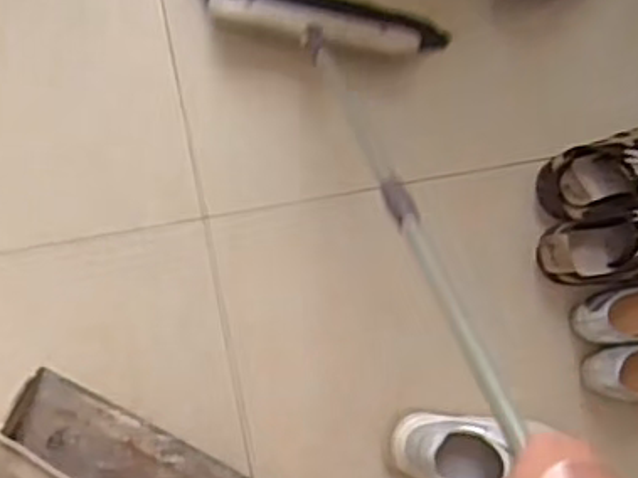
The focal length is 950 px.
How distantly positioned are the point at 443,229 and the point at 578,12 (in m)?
0.342

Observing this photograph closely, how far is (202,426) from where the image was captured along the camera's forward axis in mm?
1147

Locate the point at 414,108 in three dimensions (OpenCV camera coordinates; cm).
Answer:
(12.4, -16.5, 121.2)

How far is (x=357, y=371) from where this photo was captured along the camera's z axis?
120.8 centimetres

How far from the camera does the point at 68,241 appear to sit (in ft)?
3.842

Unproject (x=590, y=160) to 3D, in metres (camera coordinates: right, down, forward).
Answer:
(0.350, -0.100, 1.211)

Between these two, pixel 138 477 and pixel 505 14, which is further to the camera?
pixel 505 14

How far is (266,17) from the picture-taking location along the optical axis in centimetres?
114.3

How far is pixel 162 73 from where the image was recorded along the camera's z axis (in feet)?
3.935

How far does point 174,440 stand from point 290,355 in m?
0.183

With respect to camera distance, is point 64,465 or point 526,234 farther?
point 526,234

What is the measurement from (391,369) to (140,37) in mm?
520

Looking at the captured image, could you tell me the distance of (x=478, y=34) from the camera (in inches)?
48.90

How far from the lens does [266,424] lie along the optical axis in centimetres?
117.6

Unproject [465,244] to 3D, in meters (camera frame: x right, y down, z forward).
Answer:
(0.193, 0.009, 1.233)

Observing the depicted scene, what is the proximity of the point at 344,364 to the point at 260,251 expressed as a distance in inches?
7.05

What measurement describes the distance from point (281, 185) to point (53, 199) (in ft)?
0.916

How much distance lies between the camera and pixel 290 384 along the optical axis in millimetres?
1192

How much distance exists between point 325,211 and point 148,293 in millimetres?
244

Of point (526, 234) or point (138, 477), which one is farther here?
point (526, 234)

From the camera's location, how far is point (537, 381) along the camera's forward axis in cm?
124.8
